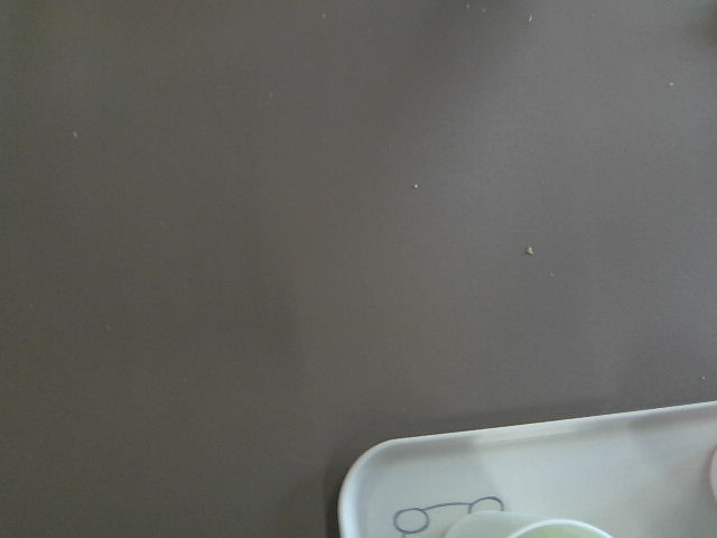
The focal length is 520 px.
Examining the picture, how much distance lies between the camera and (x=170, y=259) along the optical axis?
0.319 metres

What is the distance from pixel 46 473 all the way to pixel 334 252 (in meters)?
0.201

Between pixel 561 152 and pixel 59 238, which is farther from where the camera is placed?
pixel 561 152

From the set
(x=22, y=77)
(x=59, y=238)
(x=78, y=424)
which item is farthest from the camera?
(x=22, y=77)

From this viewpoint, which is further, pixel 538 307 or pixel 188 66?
pixel 188 66

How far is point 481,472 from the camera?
298 millimetres

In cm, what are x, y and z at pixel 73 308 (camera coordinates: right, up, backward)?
(-16.8, -2.2, -30.6)

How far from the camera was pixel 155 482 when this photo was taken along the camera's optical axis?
0.928 feet

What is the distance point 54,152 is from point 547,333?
0.334m

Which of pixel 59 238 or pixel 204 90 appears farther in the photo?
pixel 204 90

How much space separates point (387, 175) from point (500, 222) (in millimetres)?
82

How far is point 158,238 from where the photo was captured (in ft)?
1.059

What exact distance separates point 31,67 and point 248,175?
0.541ft

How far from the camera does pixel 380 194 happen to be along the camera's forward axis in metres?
0.346

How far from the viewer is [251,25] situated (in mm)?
374

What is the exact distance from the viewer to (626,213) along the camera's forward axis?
0.359 m

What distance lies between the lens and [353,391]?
12.07 inches

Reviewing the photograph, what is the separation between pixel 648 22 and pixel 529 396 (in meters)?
0.315

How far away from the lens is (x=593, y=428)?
0.310 meters

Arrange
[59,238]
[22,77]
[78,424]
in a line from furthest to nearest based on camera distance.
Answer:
[22,77] → [59,238] → [78,424]

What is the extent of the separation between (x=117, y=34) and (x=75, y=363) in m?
0.227

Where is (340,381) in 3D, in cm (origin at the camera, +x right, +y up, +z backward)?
(-1.1, -6.5, -30.8)

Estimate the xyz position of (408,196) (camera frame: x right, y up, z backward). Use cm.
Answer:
(3.3, 5.0, -34.8)
